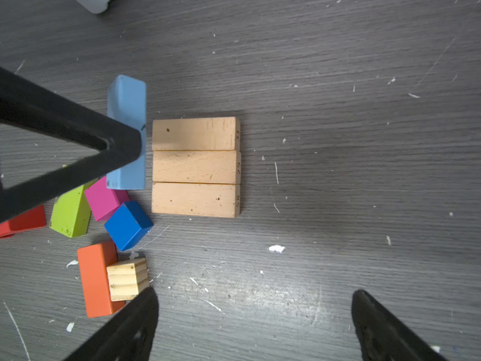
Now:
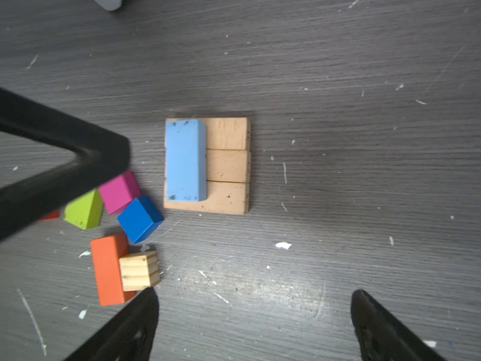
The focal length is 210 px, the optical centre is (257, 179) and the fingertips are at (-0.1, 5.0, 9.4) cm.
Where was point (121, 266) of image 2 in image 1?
[109, 274]
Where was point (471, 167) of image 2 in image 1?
[468, 161]
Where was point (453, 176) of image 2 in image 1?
[450, 171]
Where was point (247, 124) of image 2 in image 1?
[235, 123]
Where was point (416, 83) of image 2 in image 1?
[408, 76]
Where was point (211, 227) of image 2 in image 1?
[202, 232]
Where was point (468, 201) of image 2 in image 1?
[467, 196]
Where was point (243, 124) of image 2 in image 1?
[232, 123]
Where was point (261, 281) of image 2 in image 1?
[255, 286]
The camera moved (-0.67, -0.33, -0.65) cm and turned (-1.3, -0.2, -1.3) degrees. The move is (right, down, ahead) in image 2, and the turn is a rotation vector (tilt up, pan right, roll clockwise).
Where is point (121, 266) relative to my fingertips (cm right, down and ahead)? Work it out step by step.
Same point in image 1: (109, 274)
Lens distortion: small
Without the rotation = (109, 274) rotated by (1.3, 0.2, 1.3) degrees = (109, 265)
Disparity in x = 109 − 121 = -12 px
Pixels from centre = 109 − 257 = -148 px
Depth = (focal length × move right − pixels from centre × move ahead) ÷ disparity = (210 × (-0.67) − (-148) × (-0.65)) ÷ (-12) = (-140.7 − 96.2) ÷ (-12) = -236.9 ÷ (-12) = 19.7 cm
Right of the camera ≈ -12.7 cm
Down from the camera ≈ 7.7 cm
Offset = (right, down, depth) − fingertips = (-12.7, 7.7, 19.7) − (-0.1, 5.0, 9.4) = (-12.6, 2.7, 10.3) cm
Would closing now pinch that exact spot? no
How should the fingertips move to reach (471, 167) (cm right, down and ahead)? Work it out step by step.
Same point in image 1: (468, 161)
Lens distortion: small
Without the rotation = (468, 161) rotated by (1.3, 0.2, 1.3) degrees = (470, 161)
Disparity in y = 161 − 167 = -6 px, too small to triangulate
Estimated depth ≈ 14.3 cm
Right of the camera = (x − centre x) × depth ÷ focal length = (471 − 257) × 14.3 ÷ 210 = 14.6 cm
Down from the camera = (y − centre y) × depth ÷ focal length = (167 − 179) × 14.3 ÷ 210 = -0.8 cm
Offset = (right, down, depth) − fingertips = (14.6, -0.8, 14.3) − (-0.1, 5.0, 9.4) = (14.7, -5.8, 4.9) cm
Would closing now pinch that exact spot? no
